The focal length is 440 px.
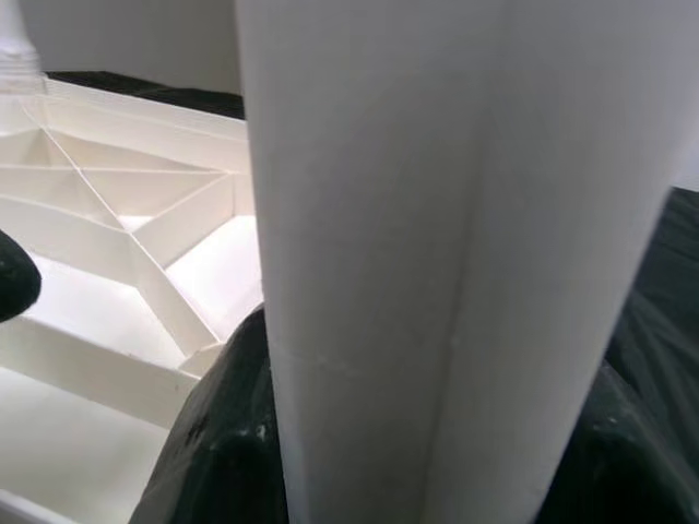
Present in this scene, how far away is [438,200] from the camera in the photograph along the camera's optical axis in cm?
4.7

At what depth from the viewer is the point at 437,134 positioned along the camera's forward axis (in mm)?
44

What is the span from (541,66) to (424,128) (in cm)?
1.2

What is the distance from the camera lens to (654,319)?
232 mm

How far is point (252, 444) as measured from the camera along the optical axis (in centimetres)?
5.5

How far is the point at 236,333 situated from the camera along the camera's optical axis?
0.228 feet

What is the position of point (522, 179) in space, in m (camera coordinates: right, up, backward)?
(0.018, 0.008, -0.045)

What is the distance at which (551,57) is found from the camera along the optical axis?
0.041 m

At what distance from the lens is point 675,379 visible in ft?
0.630

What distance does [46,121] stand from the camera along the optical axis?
32.9 cm

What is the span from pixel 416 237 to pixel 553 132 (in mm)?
17

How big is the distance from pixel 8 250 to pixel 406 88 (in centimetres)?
7.8

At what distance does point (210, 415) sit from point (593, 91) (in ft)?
0.190

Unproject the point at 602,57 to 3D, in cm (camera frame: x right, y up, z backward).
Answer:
(2.4, 1.9, -4.1)

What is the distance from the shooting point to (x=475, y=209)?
0.047 metres

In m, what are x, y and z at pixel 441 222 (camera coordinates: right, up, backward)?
(0.010, 0.004, -0.048)
